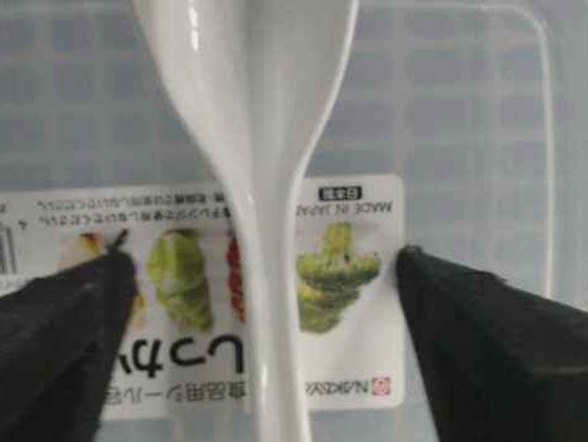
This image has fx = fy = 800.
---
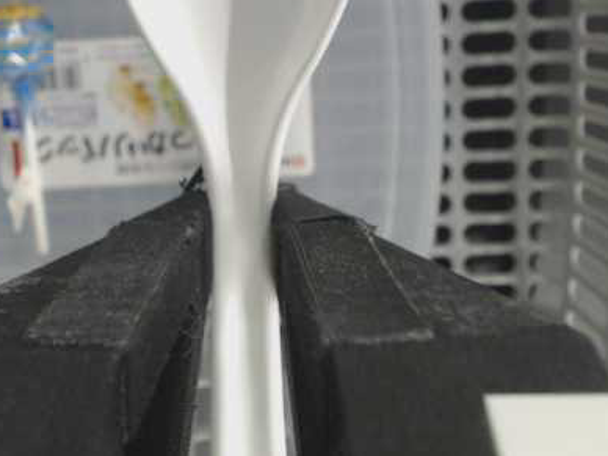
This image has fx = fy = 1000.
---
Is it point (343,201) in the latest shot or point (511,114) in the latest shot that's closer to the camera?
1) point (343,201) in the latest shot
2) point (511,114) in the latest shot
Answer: 1)
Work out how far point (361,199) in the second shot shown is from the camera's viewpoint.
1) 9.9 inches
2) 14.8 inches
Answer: 2)
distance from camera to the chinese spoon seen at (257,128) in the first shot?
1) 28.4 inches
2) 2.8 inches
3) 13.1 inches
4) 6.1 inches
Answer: 4)
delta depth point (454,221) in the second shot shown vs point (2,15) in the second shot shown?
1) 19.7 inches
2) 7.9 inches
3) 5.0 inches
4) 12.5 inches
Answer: 3)
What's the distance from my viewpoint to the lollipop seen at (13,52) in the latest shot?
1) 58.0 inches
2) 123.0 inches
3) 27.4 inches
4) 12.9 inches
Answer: 4)
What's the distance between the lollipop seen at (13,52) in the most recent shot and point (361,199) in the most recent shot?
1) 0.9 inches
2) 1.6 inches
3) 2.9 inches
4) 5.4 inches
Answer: 4)
